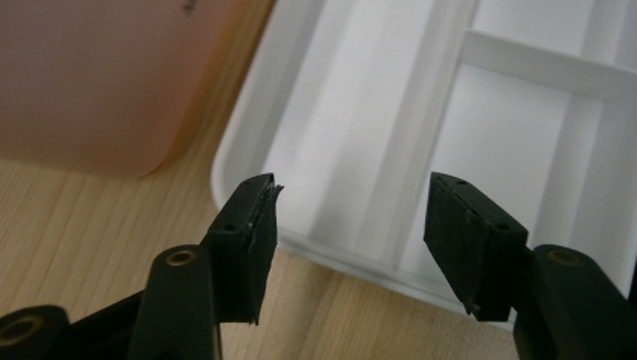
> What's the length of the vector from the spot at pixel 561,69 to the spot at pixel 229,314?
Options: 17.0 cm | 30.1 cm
17.0 cm
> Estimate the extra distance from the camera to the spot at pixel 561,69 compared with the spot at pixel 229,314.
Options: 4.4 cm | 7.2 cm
7.2 cm
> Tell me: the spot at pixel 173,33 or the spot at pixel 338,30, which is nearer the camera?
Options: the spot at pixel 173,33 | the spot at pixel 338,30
the spot at pixel 173,33
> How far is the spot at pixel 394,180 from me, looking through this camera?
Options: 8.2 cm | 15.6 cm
15.6 cm
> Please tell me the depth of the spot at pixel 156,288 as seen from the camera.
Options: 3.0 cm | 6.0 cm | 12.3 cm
6.0 cm
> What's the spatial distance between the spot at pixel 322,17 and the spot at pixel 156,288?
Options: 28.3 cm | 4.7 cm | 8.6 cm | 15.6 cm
15.6 cm
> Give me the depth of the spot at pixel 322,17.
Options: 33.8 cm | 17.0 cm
17.0 cm
